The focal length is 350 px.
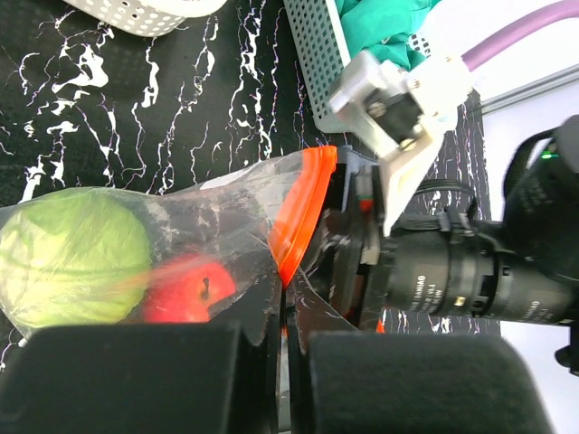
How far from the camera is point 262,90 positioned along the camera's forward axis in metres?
0.45

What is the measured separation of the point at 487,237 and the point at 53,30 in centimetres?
37.6

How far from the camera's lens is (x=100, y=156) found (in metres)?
0.31

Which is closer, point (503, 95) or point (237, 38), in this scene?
point (237, 38)

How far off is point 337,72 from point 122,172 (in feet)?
0.87

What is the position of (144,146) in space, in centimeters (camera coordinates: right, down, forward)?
(-14.2, -7.1, 33.9)

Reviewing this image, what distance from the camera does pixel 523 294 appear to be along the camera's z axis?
0.581 feet

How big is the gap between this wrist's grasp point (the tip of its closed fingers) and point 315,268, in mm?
30

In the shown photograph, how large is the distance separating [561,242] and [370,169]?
94 mm

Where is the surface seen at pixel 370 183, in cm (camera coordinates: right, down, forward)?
(4.2, -1.9, 18.6)

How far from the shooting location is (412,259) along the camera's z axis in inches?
7.20

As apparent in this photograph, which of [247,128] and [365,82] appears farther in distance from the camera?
[247,128]

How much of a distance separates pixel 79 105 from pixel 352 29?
29.5cm

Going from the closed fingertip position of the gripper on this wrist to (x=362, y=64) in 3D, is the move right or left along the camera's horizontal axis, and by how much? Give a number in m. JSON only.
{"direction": "right", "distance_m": 0.031}

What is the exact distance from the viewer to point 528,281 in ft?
0.58

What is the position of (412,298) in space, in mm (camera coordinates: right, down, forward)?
(65, 42, 189)

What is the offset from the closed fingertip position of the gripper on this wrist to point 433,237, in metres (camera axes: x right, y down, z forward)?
(0.079, -0.010, 0.040)

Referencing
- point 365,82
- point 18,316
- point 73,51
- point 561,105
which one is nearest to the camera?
point 365,82

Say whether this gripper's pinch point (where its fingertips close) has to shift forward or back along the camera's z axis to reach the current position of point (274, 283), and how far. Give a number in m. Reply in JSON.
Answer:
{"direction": "back", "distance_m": 0.033}

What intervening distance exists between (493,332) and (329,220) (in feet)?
2.56

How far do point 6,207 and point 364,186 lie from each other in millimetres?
265

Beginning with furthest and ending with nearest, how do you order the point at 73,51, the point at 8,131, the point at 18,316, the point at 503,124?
the point at 503,124, the point at 73,51, the point at 8,131, the point at 18,316

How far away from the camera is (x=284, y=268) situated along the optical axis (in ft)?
0.39

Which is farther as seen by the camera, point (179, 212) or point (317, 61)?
point (317, 61)

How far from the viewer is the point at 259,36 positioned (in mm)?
460

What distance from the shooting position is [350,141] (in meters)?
0.55

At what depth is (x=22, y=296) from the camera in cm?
24.8
